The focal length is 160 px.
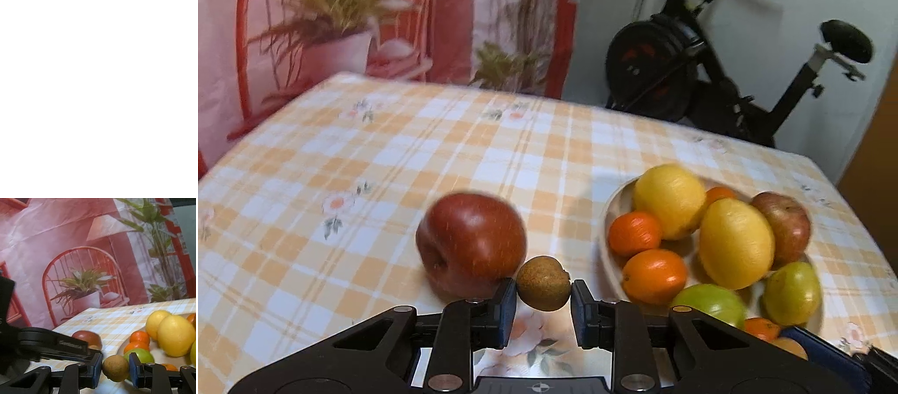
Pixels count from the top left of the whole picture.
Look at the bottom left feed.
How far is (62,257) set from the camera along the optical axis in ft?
2.615

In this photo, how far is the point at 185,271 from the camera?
36.56 inches

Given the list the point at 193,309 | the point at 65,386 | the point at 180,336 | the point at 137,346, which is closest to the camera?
the point at 65,386

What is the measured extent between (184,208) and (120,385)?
5.080ft

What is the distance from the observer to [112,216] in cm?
82.5

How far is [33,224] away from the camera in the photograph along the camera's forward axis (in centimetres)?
75.2

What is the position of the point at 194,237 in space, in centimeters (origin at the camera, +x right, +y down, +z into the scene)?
(84.5, -56.6, 124.5)

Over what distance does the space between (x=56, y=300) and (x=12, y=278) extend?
0.854 ft

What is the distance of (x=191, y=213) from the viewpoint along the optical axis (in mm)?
1197

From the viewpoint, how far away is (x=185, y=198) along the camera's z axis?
1279 millimetres

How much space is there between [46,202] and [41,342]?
2.767 ft

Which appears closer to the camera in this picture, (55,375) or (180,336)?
(55,375)

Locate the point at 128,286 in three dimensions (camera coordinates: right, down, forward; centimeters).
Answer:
(16.4, -5.1, 88.3)

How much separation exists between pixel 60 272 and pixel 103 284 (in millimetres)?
230

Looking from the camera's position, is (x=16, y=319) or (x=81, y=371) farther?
(x=16, y=319)

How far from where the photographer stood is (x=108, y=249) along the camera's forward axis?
2.752 feet

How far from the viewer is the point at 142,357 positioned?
18.0 centimetres
